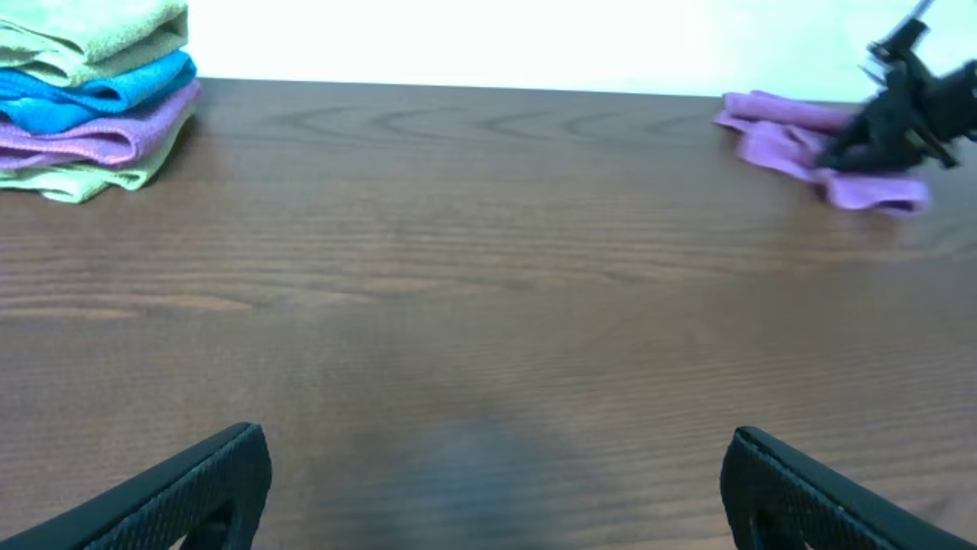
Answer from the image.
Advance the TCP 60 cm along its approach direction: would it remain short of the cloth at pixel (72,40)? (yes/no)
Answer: No.
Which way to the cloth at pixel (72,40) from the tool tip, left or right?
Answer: left
